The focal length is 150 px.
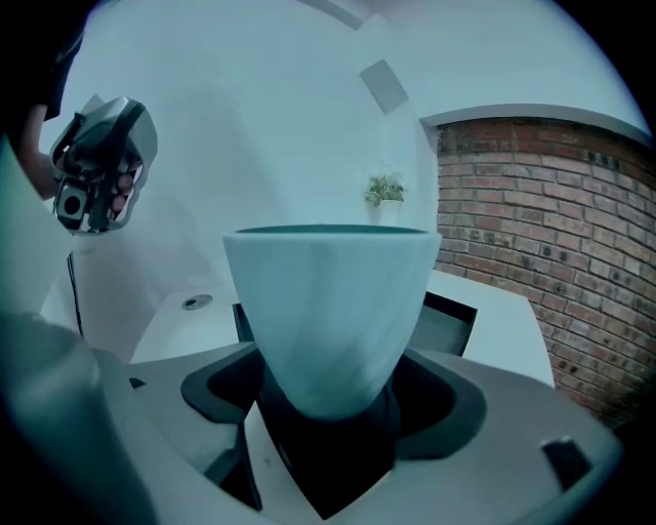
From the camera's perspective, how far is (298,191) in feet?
1.450

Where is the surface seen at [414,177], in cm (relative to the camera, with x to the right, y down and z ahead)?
(32.4, -32.1, 50.1)

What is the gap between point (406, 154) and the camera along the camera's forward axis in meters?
0.497

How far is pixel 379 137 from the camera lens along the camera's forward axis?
544 millimetres

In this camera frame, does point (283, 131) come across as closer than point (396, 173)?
Yes

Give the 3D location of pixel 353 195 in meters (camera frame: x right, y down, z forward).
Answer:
(0.089, -0.250, 0.546)

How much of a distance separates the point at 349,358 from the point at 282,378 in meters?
0.045

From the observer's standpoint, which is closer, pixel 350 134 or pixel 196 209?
pixel 196 209

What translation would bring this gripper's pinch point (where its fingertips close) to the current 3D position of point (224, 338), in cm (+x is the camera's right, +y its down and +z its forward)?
(-14.3, 5.7, 7.7)

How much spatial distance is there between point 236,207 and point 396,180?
1.657 feet

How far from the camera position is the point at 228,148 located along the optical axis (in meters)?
0.306

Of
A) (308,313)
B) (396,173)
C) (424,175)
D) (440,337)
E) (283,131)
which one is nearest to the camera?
(308,313)

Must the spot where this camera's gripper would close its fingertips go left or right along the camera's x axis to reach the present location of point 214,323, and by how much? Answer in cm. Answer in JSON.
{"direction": "left", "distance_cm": 18.4}

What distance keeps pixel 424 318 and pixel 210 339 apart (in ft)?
1.077

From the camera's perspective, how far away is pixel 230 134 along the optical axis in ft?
0.973

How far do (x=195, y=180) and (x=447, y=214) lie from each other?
919 mm

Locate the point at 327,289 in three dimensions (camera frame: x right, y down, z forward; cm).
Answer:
(-0.1, 0.8, 4.5)

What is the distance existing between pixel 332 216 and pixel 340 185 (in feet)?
0.389

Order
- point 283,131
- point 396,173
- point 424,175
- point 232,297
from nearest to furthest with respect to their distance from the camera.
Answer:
1. point 232,297
2. point 283,131
3. point 396,173
4. point 424,175

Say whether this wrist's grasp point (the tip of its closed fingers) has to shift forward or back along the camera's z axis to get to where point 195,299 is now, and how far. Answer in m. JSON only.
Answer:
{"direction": "forward", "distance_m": 0.168}

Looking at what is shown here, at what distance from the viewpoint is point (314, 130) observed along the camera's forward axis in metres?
0.409

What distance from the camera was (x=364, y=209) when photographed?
23.08 inches

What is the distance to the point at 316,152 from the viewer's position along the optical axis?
0.435 meters

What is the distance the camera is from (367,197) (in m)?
0.566

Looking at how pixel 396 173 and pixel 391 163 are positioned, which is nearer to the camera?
pixel 396 173

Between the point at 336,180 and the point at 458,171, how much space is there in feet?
1.801

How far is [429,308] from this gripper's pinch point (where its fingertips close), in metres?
0.239
